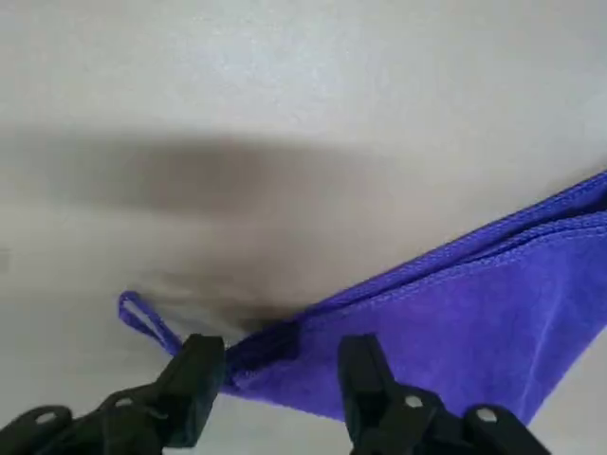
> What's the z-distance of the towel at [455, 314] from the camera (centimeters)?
18.7
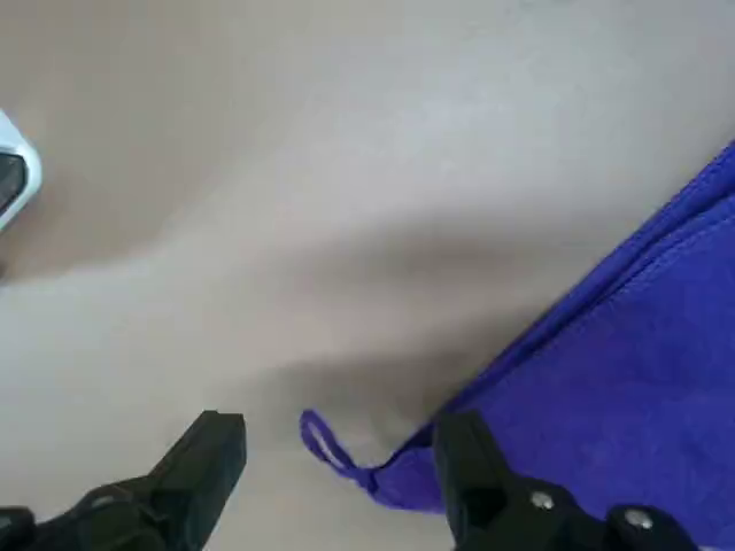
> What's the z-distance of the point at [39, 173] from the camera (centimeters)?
24.3
